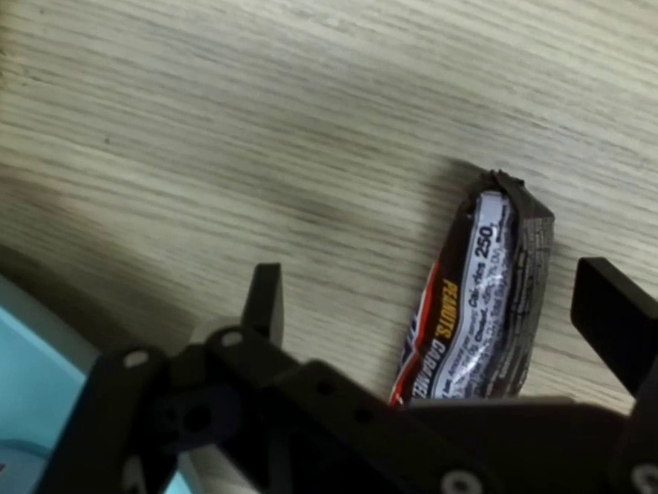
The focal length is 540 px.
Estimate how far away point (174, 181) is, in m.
0.171
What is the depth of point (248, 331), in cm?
11.9
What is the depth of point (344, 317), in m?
0.180
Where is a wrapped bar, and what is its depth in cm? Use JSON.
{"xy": [477, 304], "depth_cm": 15.0}
